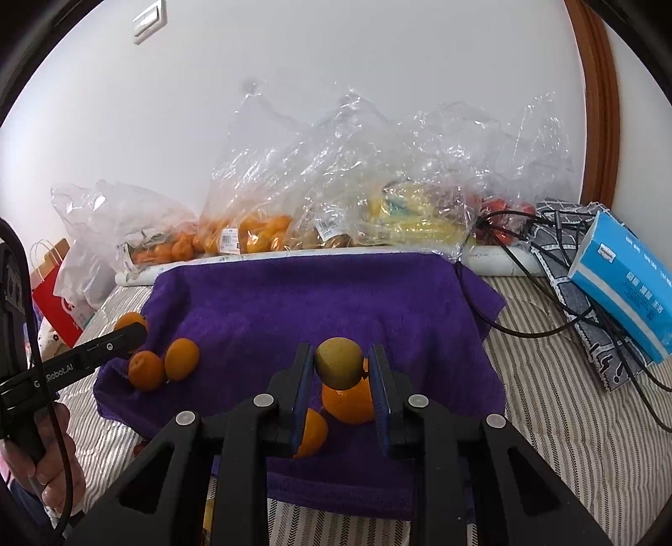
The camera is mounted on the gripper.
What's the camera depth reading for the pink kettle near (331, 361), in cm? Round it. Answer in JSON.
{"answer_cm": null}
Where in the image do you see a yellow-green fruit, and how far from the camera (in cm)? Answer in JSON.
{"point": [339, 363], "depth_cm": 11}
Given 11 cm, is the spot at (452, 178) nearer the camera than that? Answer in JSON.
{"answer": false}
